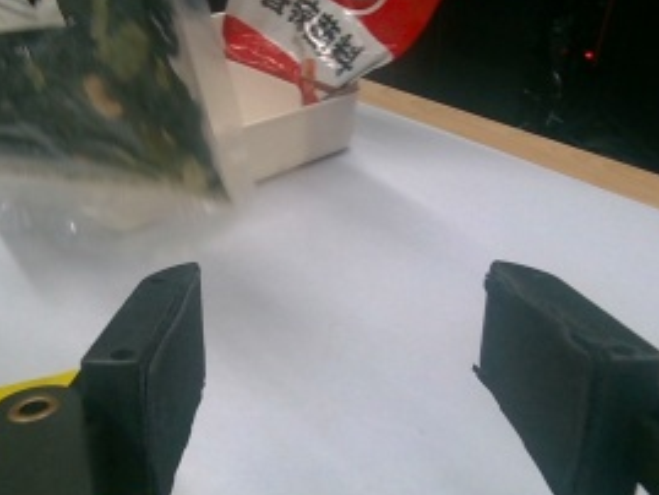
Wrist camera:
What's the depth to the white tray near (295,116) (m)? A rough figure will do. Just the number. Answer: 0.38
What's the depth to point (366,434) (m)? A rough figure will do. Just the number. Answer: 0.22
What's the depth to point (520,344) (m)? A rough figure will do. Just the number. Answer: 0.09
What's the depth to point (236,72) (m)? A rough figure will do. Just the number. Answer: 0.44
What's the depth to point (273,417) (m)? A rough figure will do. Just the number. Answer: 0.22
